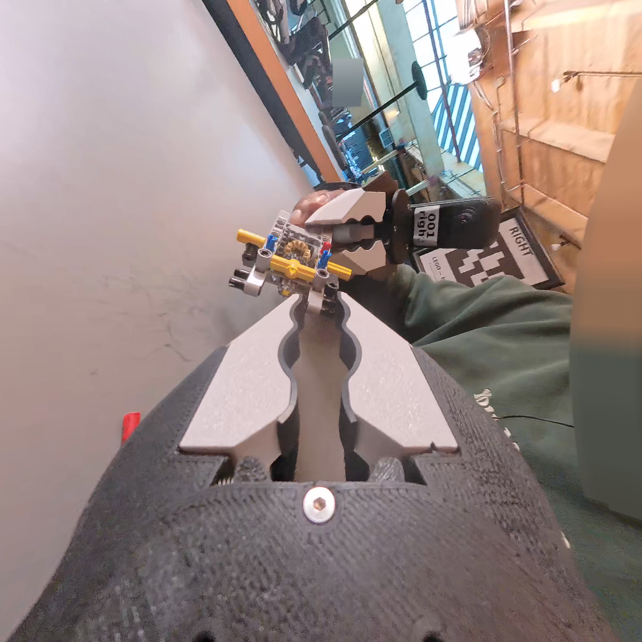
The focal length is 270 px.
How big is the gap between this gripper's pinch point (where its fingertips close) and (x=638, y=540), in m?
0.249

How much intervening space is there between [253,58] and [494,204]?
557 millimetres

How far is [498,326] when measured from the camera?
331 millimetres

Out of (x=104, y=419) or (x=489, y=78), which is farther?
(x=489, y=78)

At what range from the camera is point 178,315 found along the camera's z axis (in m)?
0.140

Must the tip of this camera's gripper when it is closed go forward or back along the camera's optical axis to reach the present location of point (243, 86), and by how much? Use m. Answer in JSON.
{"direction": "forward", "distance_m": 0.302}

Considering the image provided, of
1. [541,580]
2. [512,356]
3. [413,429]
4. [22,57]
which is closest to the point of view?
[541,580]

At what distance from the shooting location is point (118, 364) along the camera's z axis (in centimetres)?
10.5

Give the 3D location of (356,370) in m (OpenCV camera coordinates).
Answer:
(0.011, 0.016, 0.086)

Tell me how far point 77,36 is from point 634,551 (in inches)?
17.87

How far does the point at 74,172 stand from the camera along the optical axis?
4.78 inches

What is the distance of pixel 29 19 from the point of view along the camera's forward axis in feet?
0.438

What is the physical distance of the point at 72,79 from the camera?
14.1cm

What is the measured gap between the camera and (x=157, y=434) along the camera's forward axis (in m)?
0.066

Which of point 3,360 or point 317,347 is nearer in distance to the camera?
point 3,360

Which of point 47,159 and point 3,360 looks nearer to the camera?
point 3,360

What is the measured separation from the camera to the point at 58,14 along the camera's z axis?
0.152 m

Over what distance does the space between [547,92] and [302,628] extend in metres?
5.493

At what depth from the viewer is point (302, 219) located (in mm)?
236

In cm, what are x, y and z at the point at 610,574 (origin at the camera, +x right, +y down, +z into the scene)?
(17.3, 15.2, 16.1)

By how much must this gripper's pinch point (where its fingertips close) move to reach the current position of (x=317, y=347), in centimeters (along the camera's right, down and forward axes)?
(-0.3, 4.2, 13.4)

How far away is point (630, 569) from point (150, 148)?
394mm

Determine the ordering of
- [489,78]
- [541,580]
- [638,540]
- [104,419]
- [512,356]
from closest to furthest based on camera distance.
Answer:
[541,580] → [104,419] → [638,540] → [512,356] → [489,78]

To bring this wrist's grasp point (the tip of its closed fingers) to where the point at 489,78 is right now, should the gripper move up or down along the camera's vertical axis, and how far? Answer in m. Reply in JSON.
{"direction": "up", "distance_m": 3.653}

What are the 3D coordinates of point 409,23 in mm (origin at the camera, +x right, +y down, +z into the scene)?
(1434, -4806, 4352)

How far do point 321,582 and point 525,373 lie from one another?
31.0cm

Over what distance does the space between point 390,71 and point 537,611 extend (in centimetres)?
651.5
